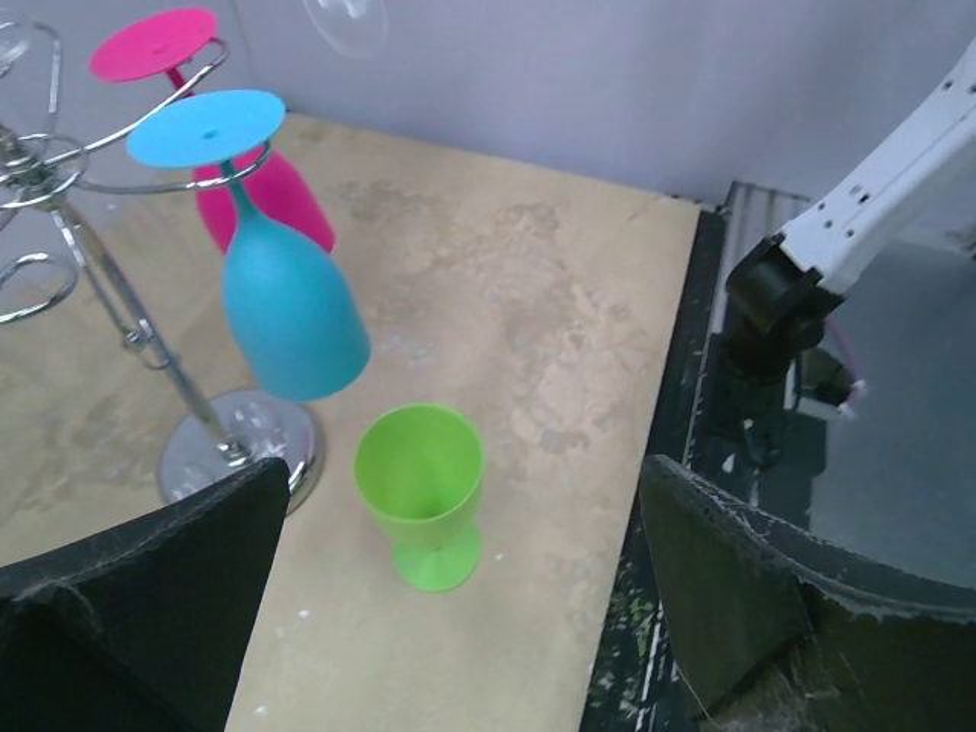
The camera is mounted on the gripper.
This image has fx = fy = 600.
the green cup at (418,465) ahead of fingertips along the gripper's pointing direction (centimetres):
15.8
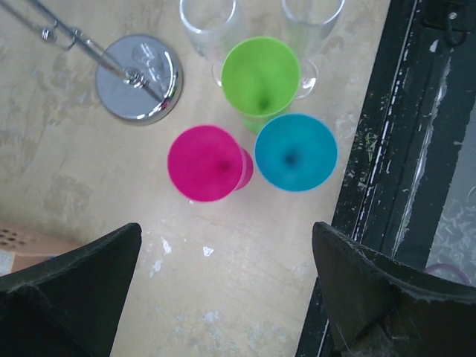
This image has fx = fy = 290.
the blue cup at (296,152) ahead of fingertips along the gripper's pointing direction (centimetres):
21.0
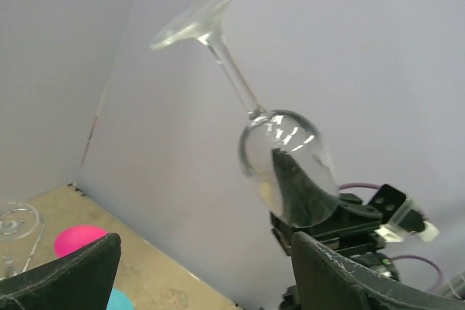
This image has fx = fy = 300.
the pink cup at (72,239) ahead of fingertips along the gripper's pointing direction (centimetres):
14.4
